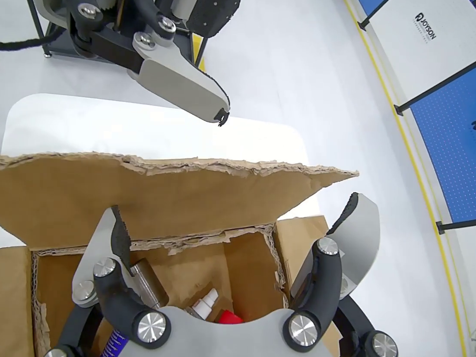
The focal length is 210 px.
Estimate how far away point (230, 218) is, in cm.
19.1
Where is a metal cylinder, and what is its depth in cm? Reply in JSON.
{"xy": [148, 283], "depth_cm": 27.8}
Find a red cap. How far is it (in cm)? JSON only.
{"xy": [230, 316], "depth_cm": 31.1}
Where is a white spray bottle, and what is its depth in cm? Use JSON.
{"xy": [207, 300], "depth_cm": 31.8}
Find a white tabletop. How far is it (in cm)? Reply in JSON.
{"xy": [57, 124], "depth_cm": 32.3}
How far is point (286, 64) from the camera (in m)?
1.739
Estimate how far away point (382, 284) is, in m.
1.455
